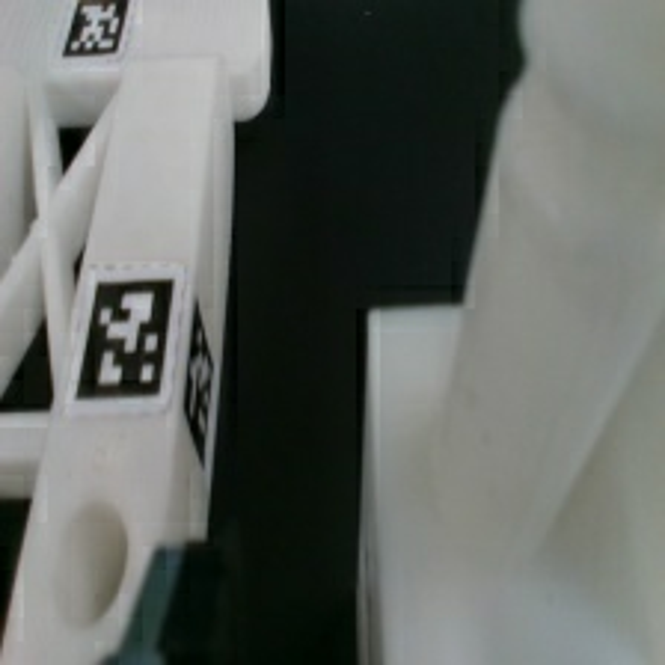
**Question:** how far away is pixel (x=319, y=34) from the camera in this shot
Tell me briefly.
**Answer:** Close to 202mm.

**Question:** how far away is pixel (x=238, y=63) from the camera in this shot
Tell me briefly.
**Answer:** Close to 166mm.

**Question:** how far away is pixel (x=1, y=253) from the camera in this shot
Tell me briefly.
**Answer:** Close to 147mm.

**Question:** how far away is pixel (x=93, y=304) from the camera in this shot
Tell me briefly.
**Answer:** Close to 118mm.

